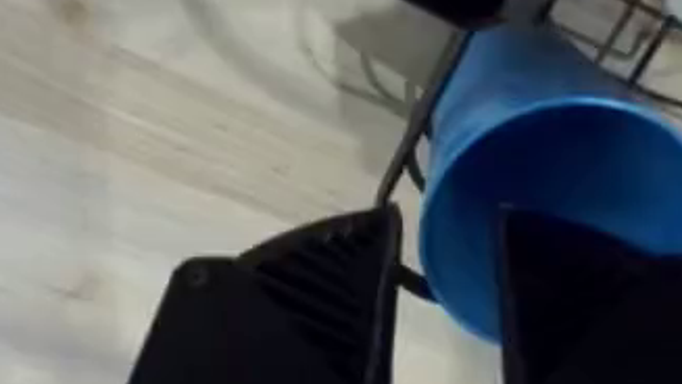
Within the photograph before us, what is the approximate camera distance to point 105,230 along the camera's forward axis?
34.2 centimetres

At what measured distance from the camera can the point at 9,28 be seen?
30.0 centimetres

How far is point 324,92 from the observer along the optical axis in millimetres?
307

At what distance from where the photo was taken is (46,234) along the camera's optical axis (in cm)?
34.4

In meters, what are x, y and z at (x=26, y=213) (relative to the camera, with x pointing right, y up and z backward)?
(-0.130, -0.009, -0.339)

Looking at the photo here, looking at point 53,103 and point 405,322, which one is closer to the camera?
point 53,103

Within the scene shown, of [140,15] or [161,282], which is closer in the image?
[140,15]

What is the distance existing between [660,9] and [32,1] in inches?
9.31

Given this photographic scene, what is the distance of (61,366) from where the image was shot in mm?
380

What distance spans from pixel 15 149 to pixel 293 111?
112 millimetres

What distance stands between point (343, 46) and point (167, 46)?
0.218 ft

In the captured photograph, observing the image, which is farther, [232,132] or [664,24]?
[232,132]

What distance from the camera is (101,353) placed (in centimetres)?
37.6

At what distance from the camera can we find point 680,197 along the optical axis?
20.1cm

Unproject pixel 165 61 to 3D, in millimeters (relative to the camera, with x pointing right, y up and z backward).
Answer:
(-67, 51, -304)

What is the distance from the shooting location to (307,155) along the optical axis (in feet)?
1.054

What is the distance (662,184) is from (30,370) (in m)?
0.304

